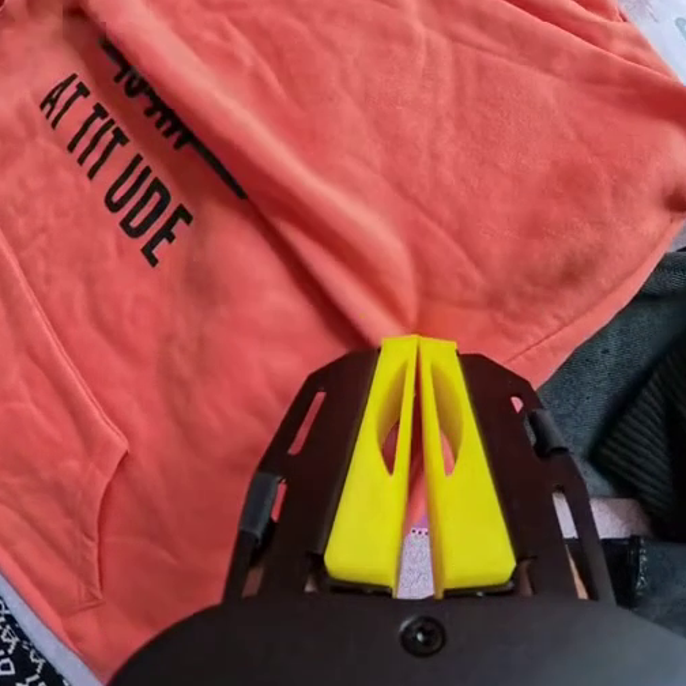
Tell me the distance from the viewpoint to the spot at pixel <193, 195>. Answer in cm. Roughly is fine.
23
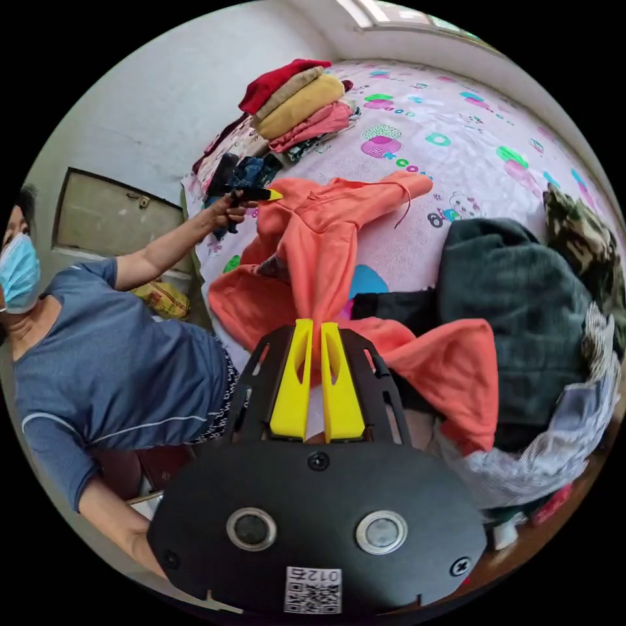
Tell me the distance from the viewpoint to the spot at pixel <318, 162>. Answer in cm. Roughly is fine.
65
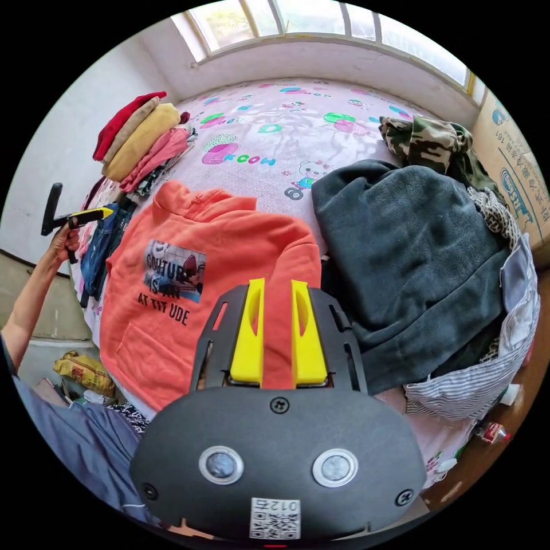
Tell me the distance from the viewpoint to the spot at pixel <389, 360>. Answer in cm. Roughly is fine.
25
